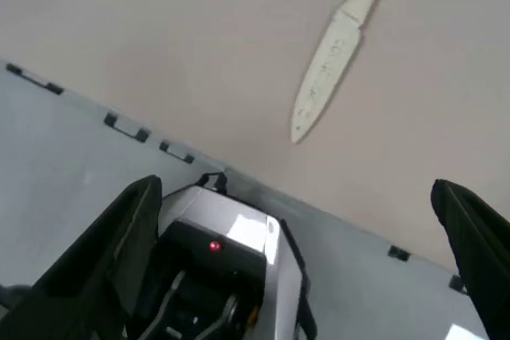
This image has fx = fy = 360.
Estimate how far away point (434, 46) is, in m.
0.260
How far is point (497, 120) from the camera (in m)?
0.247
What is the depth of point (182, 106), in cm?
30.4
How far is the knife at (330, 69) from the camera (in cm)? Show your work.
True size ≈ 2.6 cm
Edges: (312, 61), (342, 75)
Size in the image = sqrt((342 - 312)^2 + (75 - 61)^2) = 33 px
Distance from the camera = focal length * true size / size in the image = 360 * 2.6 / 33 = 28.4 cm
